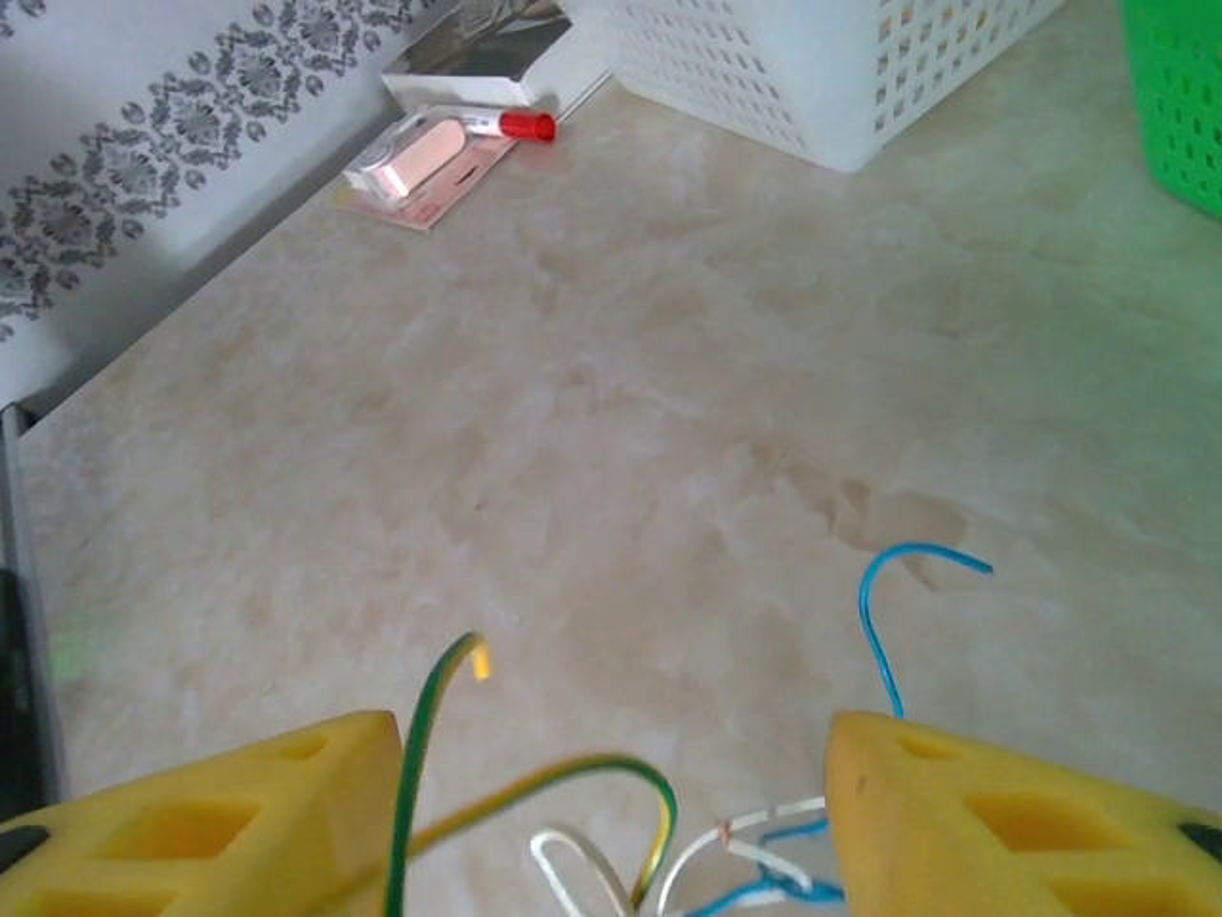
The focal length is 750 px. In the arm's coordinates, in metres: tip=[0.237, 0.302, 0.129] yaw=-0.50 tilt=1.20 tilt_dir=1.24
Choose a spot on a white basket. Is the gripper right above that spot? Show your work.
White basket: at (821, 81)
Spot straight below the gripper: (812, 913)
Gap right in the picture ≈ 0.063 m
Gap up in the picture ≈ 0.253 m
Picture right, in the arm's axes = (cos(yaw), sin(yaw)) = (cos(-0.50), sin(-0.50)) = (0.878, -0.479)
Picture up, in the arm's axes = (-sin(yaw), cos(yaw)) = (0.479, 0.878)
Move = gap right × picture right + gap up × picture up = 0.063 × (0.878, -0.479) + 0.253 × (0.479, 0.878) = (0.177, 0.192) m
Goal = tip + move = (0.237, 0.302) + (0.177, 0.192) = (0.414, 0.494) m
Distance to move = √(0.177² + 0.192²) = 0.261 m
Lined up (within 0.02 m)? 0.261 ≥ 0.02, so no
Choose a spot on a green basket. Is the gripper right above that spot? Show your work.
Green basket: at (1173, 33)
Spot straight below the gripper: (812, 913)
Gap right in the picture ≈ 0.143 m
Gap up in the picture ≈ 0.178 m
Picture right, in the arm's axes = (cos(yaw), sin(yaw)) = (cos(-0.50), sin(-0.50)) = (0.878, -0.479)
Picture up, in the arm's axes = (-sin(yaw), cos(yaw)) = (0.479, 0.878)
Move = gap right × picture right + gap up × picture up = 0.143 × (0.878, -0.479) + 0.178 × (0.479, 0.878) = (0.211, 0.088) m
Goal = tip + move = (0.237, 0.302) + (0.211, 0.088) = (0.448, 0.390) m
Distance to move = √(0.211² + 0.088²) = 0.229 m
Lined up (within 0.02 m)? 0.229 ≥ 0.02, so no
